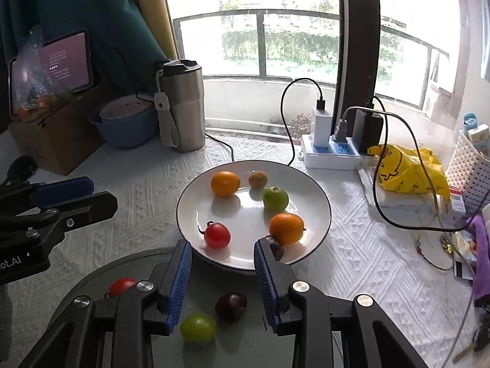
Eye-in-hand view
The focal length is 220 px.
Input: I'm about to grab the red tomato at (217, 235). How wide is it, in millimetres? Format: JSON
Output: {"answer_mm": 29}
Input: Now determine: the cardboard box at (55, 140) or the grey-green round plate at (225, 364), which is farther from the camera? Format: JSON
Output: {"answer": "cardboard box"}
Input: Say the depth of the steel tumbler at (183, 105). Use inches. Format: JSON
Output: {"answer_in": 13.3}
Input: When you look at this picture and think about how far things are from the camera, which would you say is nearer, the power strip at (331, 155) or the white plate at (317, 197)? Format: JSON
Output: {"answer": "white plate"}
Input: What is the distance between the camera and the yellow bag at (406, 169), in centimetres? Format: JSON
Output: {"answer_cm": 21.3}
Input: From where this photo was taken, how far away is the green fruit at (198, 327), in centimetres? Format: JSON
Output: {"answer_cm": 14.7}
